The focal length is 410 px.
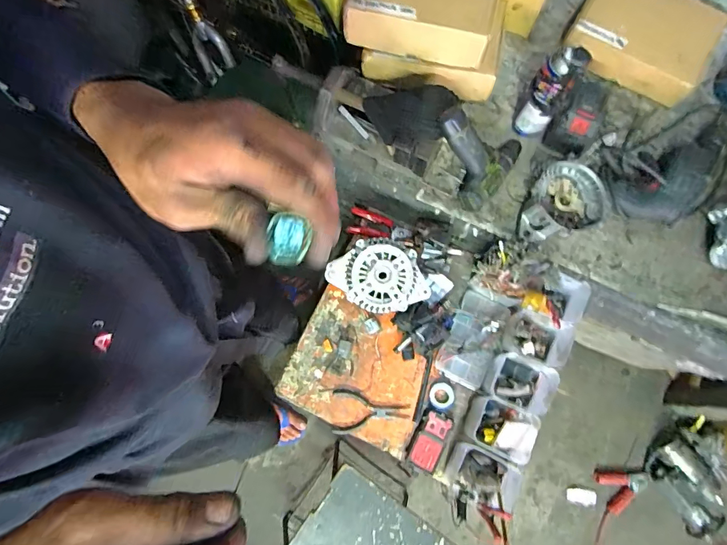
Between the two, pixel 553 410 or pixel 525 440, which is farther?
pixel 553 410

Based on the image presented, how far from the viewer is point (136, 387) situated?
0.341 m

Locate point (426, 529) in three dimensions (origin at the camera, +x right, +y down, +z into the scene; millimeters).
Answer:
(116, 473, 761)

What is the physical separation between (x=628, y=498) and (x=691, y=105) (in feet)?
3.612

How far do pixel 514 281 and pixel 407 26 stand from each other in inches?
20.55

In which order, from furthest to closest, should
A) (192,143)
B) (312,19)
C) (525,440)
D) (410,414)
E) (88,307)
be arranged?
(312,19), (410,414), (525,440), (88,307), (192,143)

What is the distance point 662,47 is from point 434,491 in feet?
4.197

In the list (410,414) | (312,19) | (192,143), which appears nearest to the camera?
(192,143)

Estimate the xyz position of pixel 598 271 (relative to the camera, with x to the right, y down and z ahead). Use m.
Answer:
(0.468, -0.002, 0.826)

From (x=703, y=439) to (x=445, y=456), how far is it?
947 mm

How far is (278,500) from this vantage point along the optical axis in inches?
49.58

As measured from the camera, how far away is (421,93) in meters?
0.811

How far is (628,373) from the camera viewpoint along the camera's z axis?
4.427 feet

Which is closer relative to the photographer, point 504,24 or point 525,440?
point 525,440

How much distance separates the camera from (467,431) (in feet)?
2.592

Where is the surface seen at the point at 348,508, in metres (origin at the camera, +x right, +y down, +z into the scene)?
(-0.027, 0.430, 0.756)

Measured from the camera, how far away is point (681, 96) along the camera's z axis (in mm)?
862

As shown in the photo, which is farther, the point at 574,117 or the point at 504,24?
the point at 504,24

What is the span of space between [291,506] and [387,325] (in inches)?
29.58

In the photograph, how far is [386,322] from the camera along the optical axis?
871 millimetres

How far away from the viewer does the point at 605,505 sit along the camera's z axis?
1250 mm

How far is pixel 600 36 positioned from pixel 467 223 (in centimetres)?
48.5

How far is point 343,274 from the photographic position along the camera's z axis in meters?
0.767
